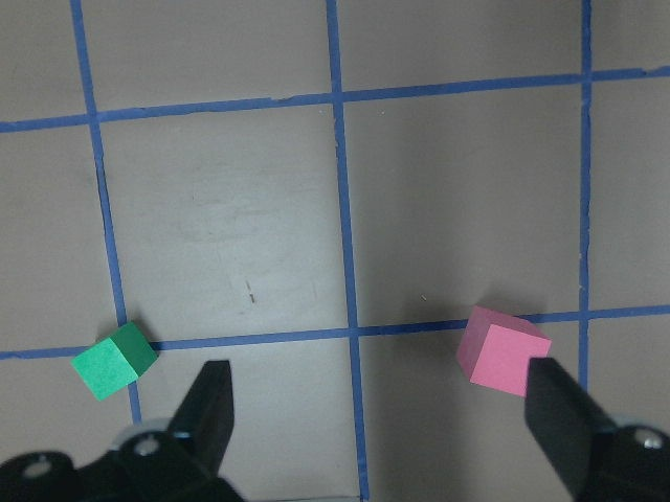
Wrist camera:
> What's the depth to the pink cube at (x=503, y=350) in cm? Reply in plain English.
The pink cube at (x=503, y=350) sits 44.6 cm from the camera.
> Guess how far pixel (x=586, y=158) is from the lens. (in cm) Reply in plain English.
Pixel (x=586, y=158) lies at roughly 47.8 cm from the camera.
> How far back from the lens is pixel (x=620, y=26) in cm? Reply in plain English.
The depth at pixel (x=620, y=26) is 45.8 cm.
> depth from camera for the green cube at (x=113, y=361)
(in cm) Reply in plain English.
The distance from the camera to the green cube at (x=113, y=361) is 46.0 cm.
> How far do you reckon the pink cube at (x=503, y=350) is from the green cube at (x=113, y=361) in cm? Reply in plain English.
The distance from the pink cube at (x=503, y=350) to the green cube at (x=113, y=361) is 36.2 cm.
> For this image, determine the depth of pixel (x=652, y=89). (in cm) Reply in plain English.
Pixel (x=652, y=89) has a depth from the camera of 46.7 cm.
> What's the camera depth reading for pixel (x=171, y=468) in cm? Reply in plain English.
The distance from the camera to pixel (x=171, y=468) is 9.1 cm.
